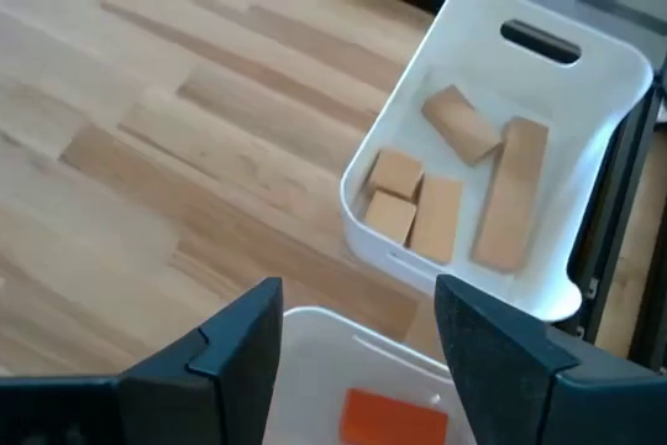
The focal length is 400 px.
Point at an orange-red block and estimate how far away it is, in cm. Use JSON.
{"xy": [398, 415], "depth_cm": 24.6}
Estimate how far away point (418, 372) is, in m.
0.262
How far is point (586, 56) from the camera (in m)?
0.270
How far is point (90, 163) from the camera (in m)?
0.303
